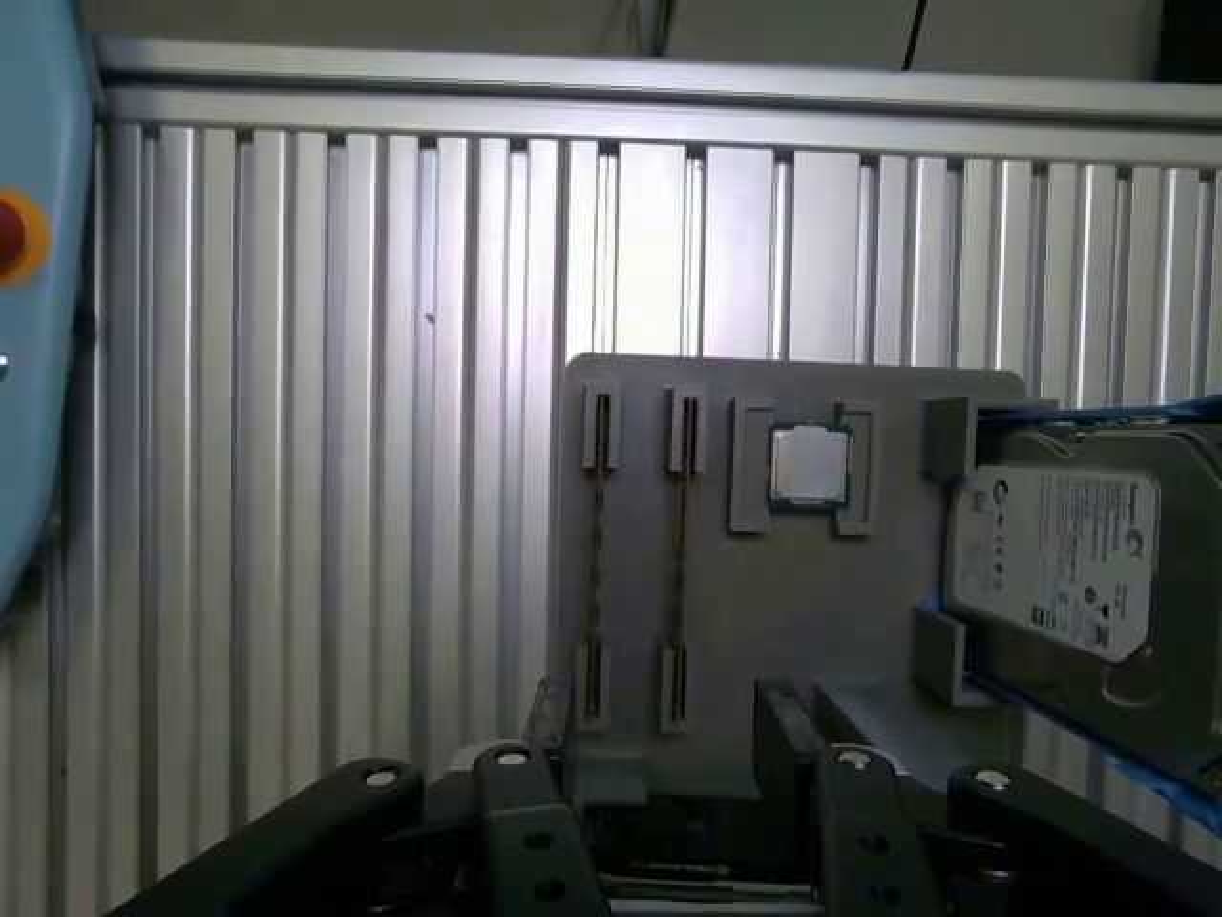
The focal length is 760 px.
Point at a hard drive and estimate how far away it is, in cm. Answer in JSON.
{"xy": [1070, 562], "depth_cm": 25.2}
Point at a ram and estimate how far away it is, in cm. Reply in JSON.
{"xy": [678, 554], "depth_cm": 32.9}
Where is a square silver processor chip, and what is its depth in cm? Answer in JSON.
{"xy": [812, 469], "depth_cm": 32.1}
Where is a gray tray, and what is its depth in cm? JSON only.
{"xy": [764, 612], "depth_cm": 33.4}
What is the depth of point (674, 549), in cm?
33.1
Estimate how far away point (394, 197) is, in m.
0.330
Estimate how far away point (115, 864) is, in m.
0.335
